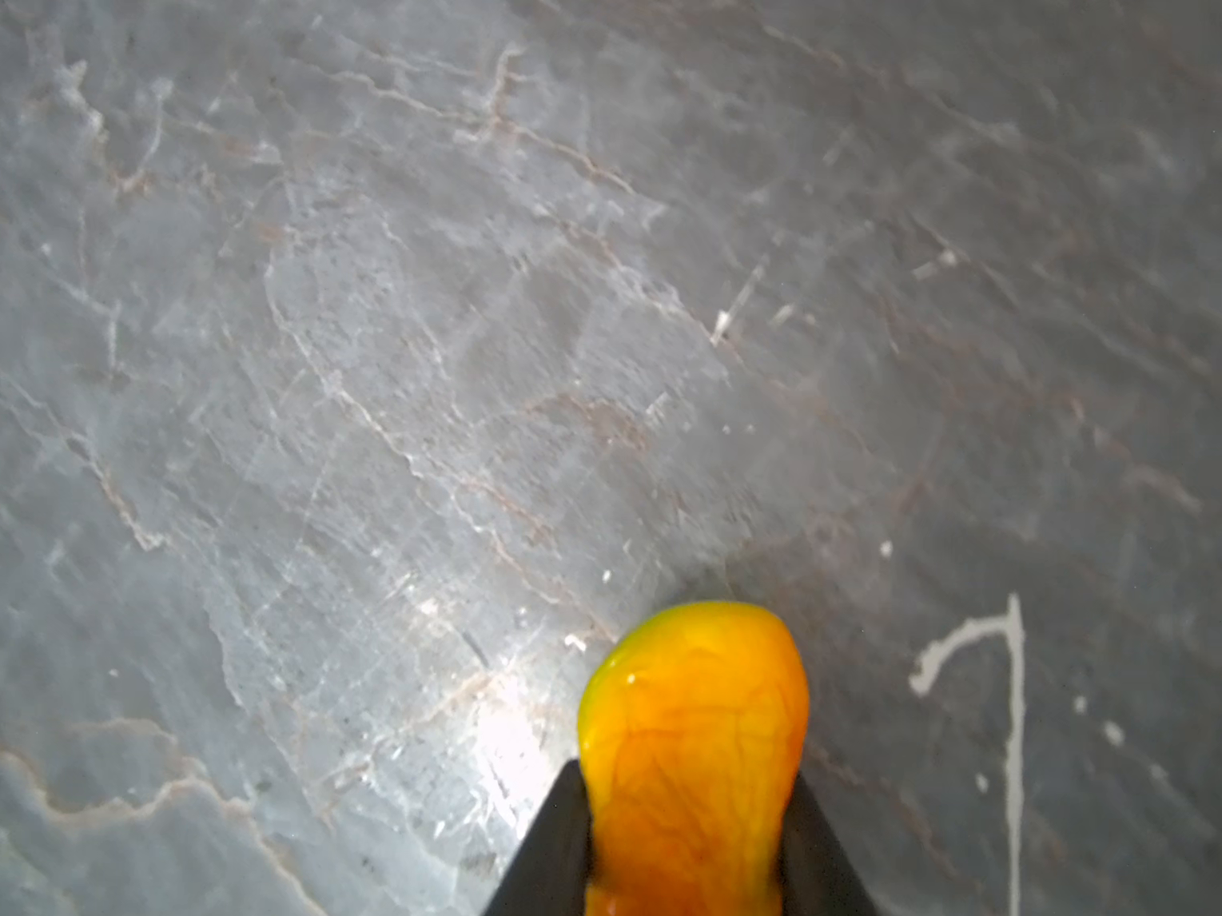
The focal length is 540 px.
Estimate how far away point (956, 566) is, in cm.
10.1
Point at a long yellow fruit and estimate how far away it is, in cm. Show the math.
Location: (693, 710)
Edge pixels: (585, 780), (794, 780)
Apparent span = 794 - 585 = 209 px
True span ≈ 3.0 cm
Depth = focal length × true span / apparent span = 540 × 3.0 / 209 = 7.8 cm
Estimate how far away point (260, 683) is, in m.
0.118
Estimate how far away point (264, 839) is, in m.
0.116
